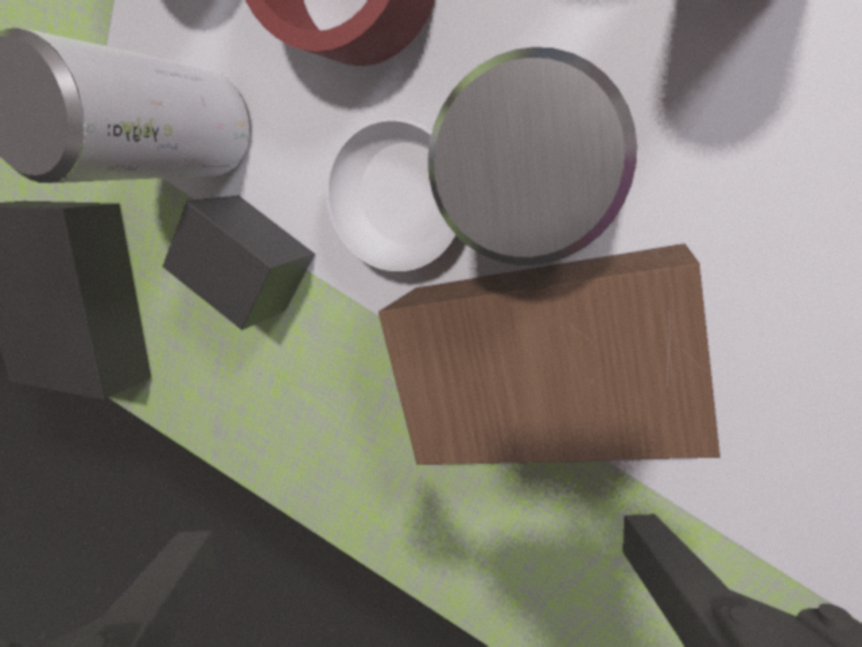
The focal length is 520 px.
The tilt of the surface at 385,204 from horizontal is 0°.
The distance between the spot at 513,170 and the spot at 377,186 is 5.7 inches.
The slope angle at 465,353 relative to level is 0°.
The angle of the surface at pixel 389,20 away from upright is 0°.
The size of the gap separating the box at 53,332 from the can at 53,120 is 2.9 inches.
